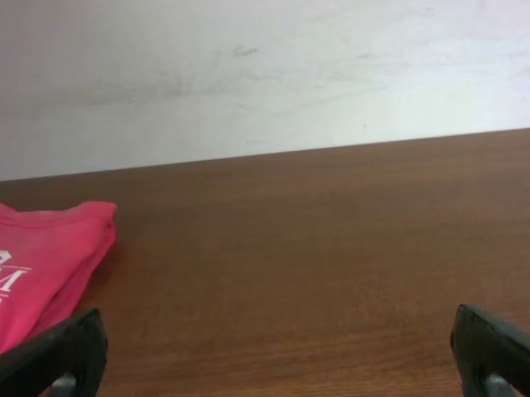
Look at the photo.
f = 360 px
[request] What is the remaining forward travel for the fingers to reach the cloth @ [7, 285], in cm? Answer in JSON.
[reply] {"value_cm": 17}
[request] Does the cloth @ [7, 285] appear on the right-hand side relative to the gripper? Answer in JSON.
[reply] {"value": false}
